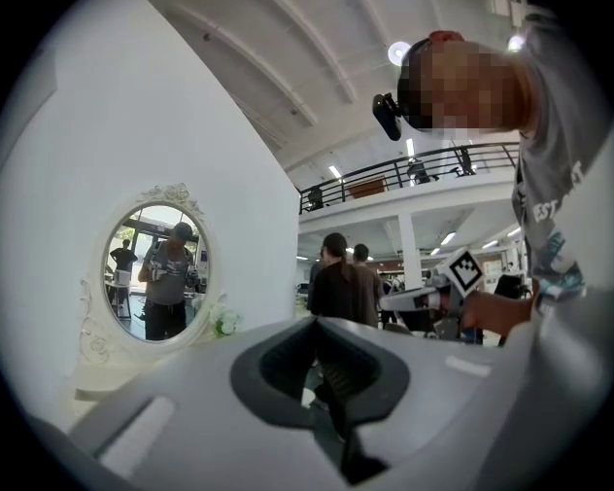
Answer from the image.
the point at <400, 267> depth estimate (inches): 195
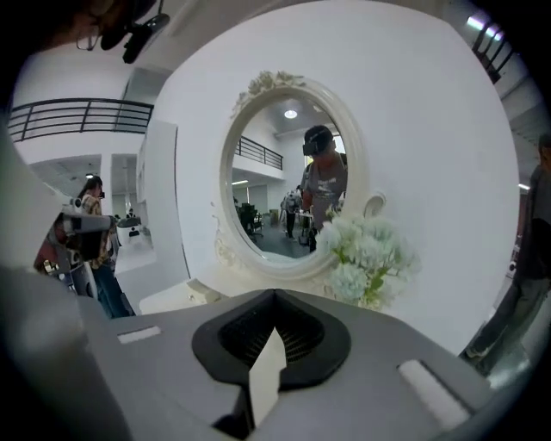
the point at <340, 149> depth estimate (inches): 12
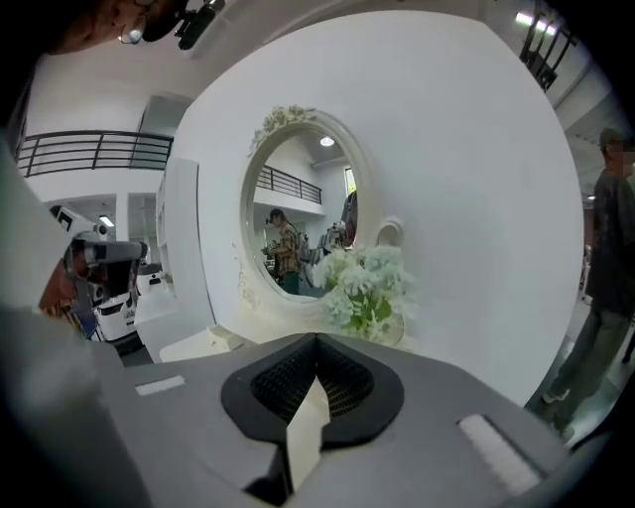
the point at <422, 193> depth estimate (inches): 11
